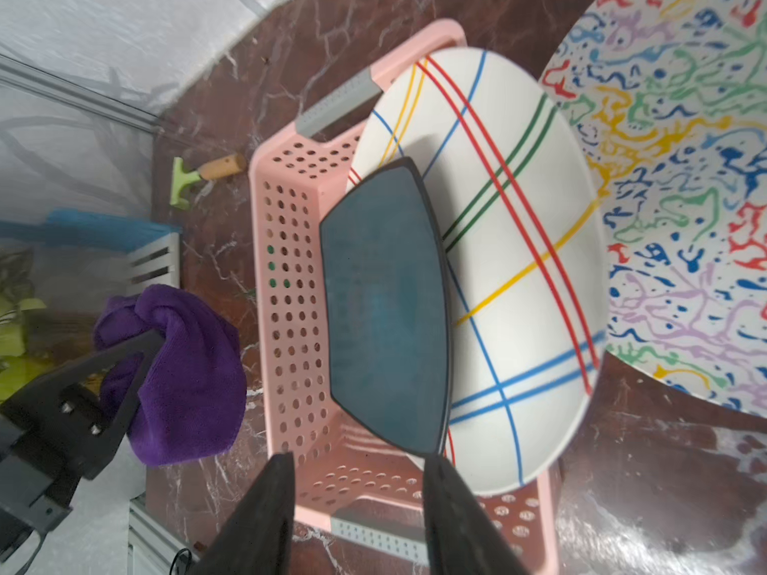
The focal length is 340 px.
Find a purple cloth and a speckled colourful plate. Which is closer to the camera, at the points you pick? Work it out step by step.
Purple cloth: at (192, 378), depth: about 25.2 cm
Speckled colourful plate: at (722, 207), depth: about 18.3 cm
Compare the depths: 18.3 < 25.2
Answer: speckled colourful plate
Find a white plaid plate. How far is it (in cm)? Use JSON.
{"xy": [512, 233], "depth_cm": 16.3}
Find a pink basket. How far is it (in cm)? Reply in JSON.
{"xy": [288, 285], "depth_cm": 31.7}
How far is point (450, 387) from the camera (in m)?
0.19
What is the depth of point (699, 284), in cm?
18.7
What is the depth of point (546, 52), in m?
0.24
